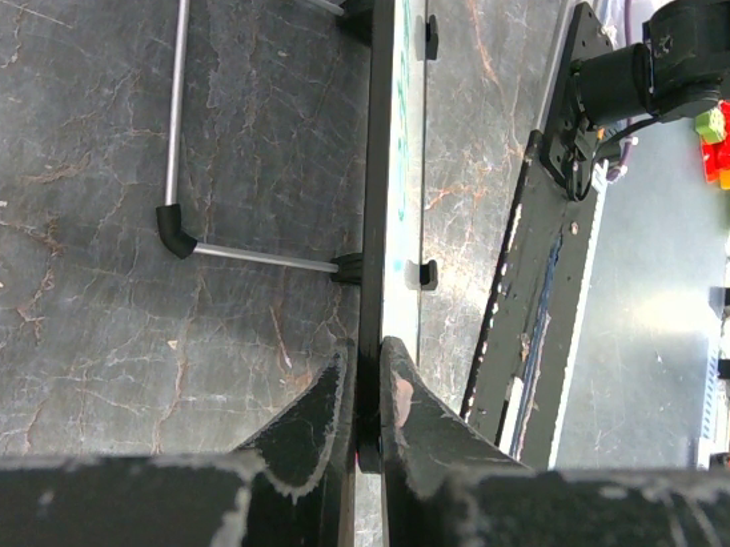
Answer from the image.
### Which of these is closer to the viewer: the board at (384, 159) or point (77, 391)?
board at (384, 159)

### Of point (204, 103) and point (592, 35), which has the smaller depth?
point (204, 103)

### Is point (3, 65) further back in the scene than point (335, 47)?
no

### which is nearer, point (530, 534) or point (167, 200)
point (530, 534)

### How far is point (77, 391) to the board at (384, 159) (centimeters)?
17.3

### How far is point (335, 47) from point (530, 534) (centimeters)?
35.2

### Based on this photo, what's the distance between point (204, 103) and point (592, 35) (centimeters)?
44.5

